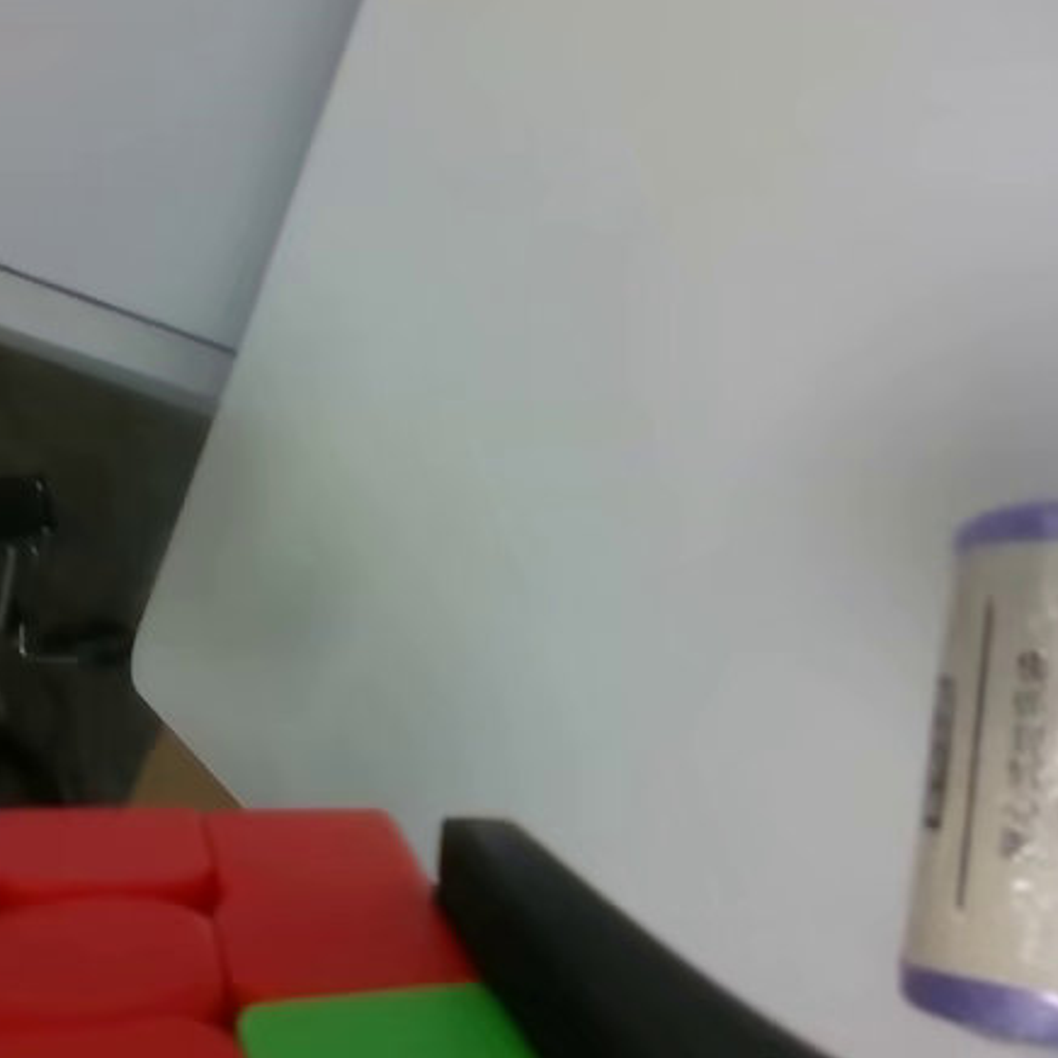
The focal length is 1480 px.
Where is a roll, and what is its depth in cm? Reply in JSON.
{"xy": [1005, 772], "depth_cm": 34.7}
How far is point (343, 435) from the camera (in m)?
0.716
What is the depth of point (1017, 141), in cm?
43.2
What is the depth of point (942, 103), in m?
0.459
